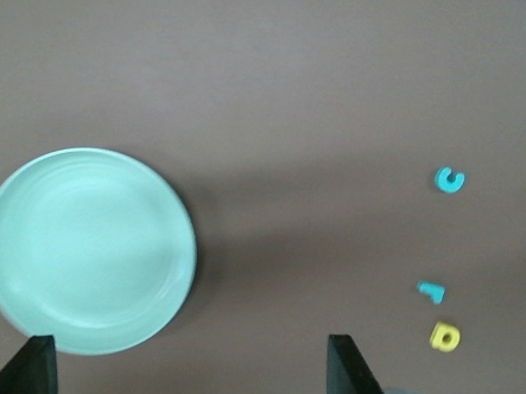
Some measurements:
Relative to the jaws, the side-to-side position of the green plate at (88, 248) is 0.119 m left.
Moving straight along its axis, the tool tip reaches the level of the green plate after 0.276 m.
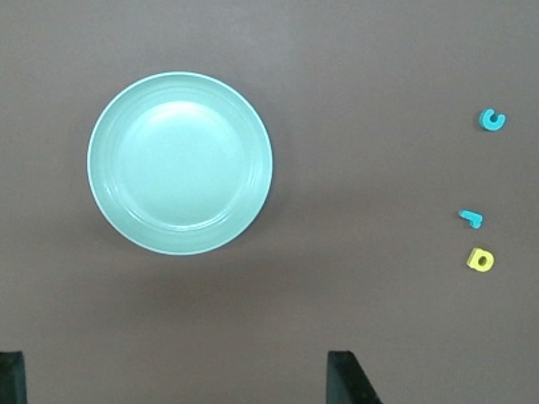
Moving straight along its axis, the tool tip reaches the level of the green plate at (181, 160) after 0.406 m.
